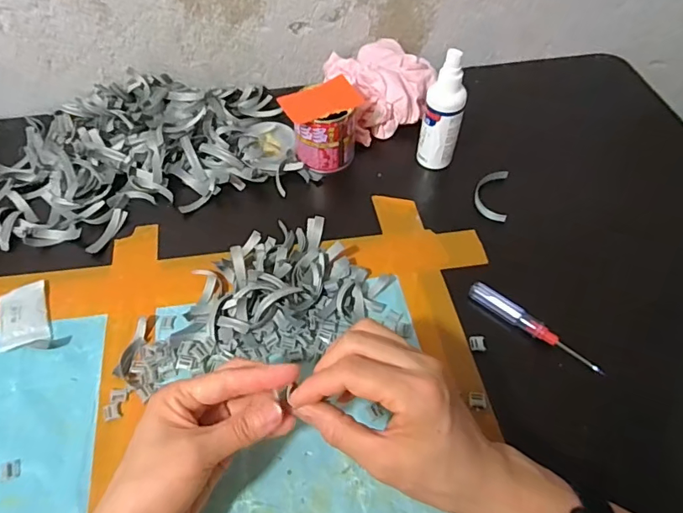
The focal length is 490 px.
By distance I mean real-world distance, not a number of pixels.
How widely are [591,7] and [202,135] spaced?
522mm

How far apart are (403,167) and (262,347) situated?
279mm

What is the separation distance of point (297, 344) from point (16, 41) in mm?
468

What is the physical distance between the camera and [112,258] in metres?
0.469

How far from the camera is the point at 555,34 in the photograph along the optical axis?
65.5 cm

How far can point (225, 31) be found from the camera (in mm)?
565

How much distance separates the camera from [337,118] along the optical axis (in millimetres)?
487

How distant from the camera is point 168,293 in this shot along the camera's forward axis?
44.8cm

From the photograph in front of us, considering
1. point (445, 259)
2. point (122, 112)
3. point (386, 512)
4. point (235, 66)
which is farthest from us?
point (235, 66)

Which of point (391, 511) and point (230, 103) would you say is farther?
point (230, 103)

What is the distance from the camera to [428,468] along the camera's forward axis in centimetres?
27.2

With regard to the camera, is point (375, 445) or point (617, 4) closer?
point (375, 445)

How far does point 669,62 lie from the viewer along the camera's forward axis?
28.45 inches

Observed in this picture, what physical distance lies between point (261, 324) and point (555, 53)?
560mm

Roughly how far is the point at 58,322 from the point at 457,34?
56.3 cm

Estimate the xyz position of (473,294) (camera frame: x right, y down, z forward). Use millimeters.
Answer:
(120, 35, 443)

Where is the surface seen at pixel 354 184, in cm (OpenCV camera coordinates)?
(1.5, -8.5, 57.6)

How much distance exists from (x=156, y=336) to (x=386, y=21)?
45.2cm

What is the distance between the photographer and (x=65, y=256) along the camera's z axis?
469 mm

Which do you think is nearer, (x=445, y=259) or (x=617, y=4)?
(x=445, y=259)

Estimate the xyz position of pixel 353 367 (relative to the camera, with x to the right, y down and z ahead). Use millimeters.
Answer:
(7, 63, 276)

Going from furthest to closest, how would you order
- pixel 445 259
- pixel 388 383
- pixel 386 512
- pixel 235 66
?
pixel 235 66 → pixel 445 259 → pixel 386 512 → pixel 388 383

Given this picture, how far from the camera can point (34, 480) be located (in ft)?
1.139
